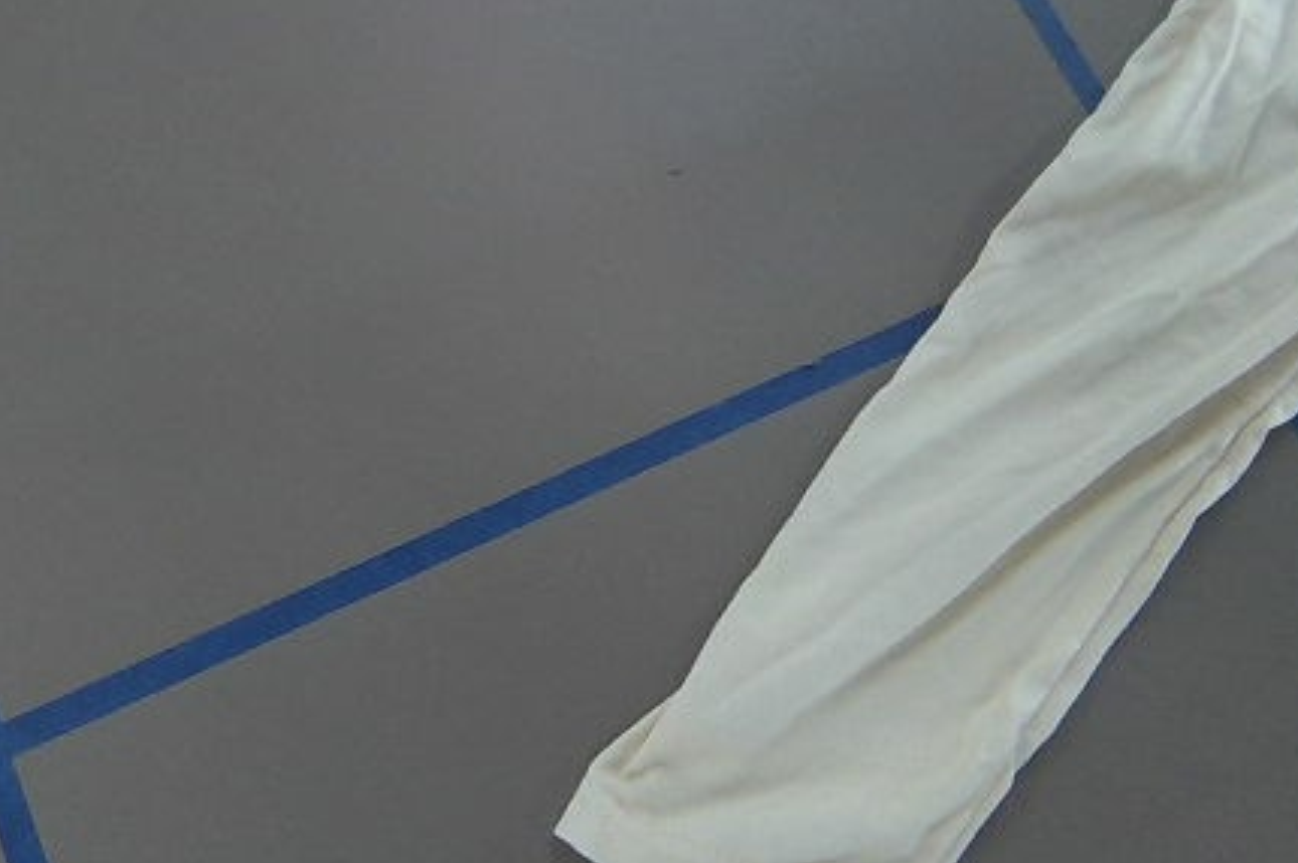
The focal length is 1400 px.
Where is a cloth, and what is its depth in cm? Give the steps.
Pixel: (1230, 224)
Opposite edges: (1004, 226), (1285, 420)
Apparent span = sqrt((1285 - 1004)**2 + (420 - 226)**2) = 341 px
Actual span ~ 10.3 cm
Distance = focal length * actual span / apparent span = 1400 * 10.3 / 341 = 42.3 cm
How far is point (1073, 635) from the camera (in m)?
0.409
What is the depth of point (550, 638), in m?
0.409
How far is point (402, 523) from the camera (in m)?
0.418
